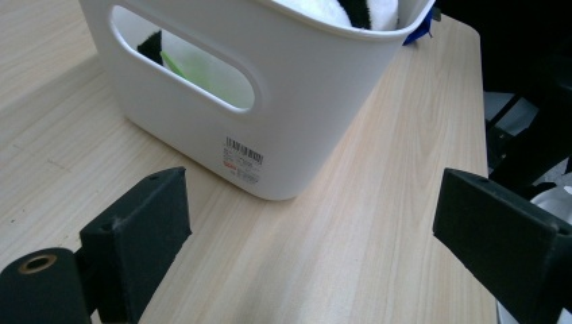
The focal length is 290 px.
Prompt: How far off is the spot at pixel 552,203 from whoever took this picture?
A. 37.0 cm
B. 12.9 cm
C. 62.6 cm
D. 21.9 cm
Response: A

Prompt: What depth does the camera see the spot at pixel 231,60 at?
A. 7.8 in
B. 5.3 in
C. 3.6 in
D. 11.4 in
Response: B

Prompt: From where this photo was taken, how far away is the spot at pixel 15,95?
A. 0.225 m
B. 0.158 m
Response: A

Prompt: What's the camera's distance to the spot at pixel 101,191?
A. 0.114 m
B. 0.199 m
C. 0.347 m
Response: B

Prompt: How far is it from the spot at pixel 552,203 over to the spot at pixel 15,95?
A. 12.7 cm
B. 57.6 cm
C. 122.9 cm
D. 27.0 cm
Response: B

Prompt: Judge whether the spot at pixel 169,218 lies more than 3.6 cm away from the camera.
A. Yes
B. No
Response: A

